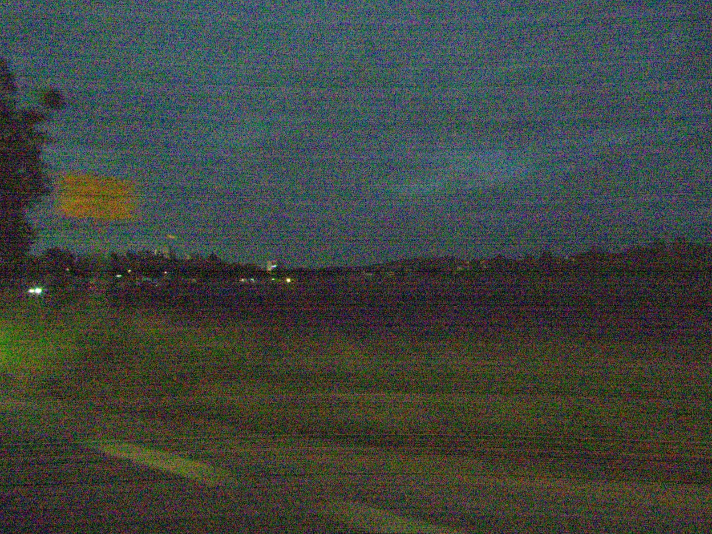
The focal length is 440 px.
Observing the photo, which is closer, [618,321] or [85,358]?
[85,358]

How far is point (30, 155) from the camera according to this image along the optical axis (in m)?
16.3

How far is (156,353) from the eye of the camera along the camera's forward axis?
5.50m

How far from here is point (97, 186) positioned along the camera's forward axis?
264 inches

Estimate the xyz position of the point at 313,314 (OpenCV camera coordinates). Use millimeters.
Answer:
(-2556, 2832, 27067)

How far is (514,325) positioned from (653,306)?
11204 mm

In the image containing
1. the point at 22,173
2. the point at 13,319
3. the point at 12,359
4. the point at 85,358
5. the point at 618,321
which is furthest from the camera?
the point at 22,173

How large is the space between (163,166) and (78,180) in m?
1.15

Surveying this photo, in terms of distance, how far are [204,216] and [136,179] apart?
1.09 m

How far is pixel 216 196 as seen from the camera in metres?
7.35

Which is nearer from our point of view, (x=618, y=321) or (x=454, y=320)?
(x=618, y=321)

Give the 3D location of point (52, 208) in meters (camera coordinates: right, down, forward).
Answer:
(-4.21, -0.78, 6.39)

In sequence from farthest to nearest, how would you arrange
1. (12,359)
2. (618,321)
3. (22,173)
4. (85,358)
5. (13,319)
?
(22,173) > (618,321) > (13,319) > (12,359) > (85,358)

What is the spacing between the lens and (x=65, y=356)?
5974 mm

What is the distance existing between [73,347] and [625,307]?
25.6 metres

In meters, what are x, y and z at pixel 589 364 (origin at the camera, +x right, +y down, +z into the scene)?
(5.25, 2.11, 9.47)

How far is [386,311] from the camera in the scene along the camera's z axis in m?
27.4

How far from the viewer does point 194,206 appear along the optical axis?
721 centimetres

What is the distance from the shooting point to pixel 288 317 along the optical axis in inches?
1012

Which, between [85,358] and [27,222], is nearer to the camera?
[85,358]

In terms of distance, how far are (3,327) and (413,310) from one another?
76.7 ft

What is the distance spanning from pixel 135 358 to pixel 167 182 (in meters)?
2.79

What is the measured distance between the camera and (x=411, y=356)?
11.2 m
